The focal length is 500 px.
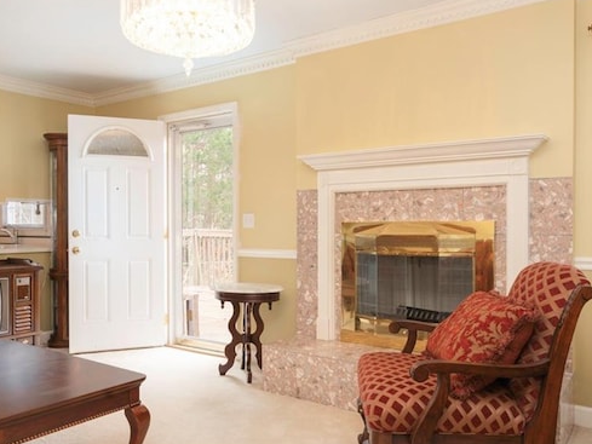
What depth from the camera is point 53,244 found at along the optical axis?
15.8 feet

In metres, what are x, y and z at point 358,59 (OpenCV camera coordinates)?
(0.44, -1.14, 3.61)

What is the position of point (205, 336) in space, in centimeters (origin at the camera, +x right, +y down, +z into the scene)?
(-89, 113, 488)

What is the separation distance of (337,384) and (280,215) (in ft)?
4.95

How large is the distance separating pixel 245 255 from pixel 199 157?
1185 millimetres

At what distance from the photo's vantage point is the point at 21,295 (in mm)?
4172

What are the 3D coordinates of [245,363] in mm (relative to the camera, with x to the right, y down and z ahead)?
(-396, 1096, 3872)

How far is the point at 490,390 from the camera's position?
207cm

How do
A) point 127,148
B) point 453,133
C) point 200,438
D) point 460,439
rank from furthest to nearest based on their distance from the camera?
point 127,148 > point 453,133 > point 200,438 > point 460,439

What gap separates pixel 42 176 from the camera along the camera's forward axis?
4.95 m

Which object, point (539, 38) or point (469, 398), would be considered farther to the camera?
point (539, 38)

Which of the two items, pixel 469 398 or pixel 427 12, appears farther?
pixel 427 12

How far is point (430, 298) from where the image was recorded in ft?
11.1

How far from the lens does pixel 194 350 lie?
4.59 m

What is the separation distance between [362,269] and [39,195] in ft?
11.0

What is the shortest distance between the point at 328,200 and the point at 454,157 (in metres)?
0.93

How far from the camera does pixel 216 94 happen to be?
453 cm

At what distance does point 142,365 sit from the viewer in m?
4.05

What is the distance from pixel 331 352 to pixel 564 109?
198 centimetres

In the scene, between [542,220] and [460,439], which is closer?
[460,439]

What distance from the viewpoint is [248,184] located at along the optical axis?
4.33m

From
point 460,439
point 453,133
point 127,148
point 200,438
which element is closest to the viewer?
point 460,439

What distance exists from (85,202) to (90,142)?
56cm
